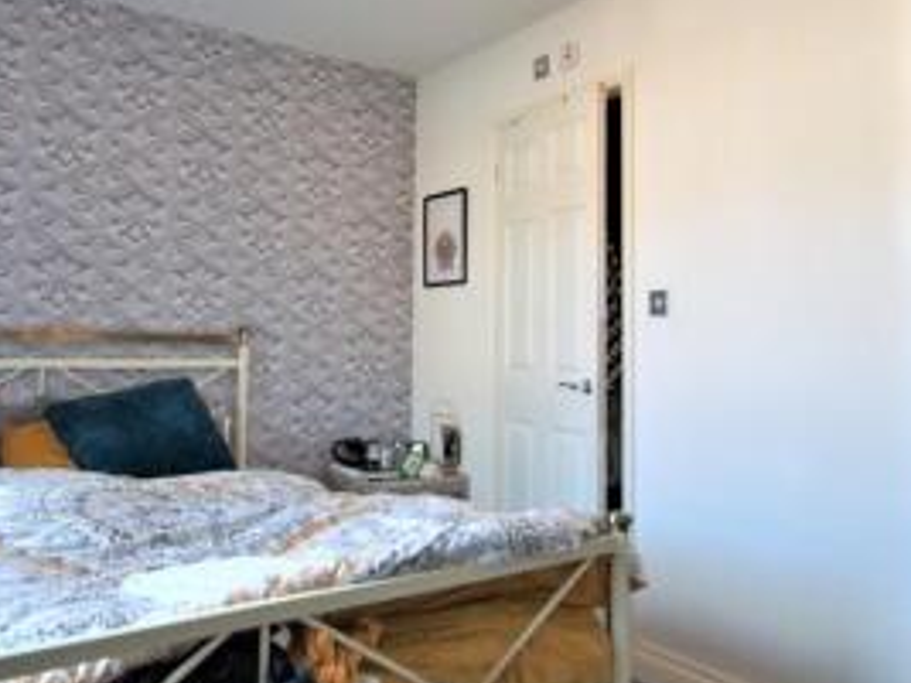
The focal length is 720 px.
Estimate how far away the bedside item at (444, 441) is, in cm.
309.2
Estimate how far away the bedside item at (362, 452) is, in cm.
301.5
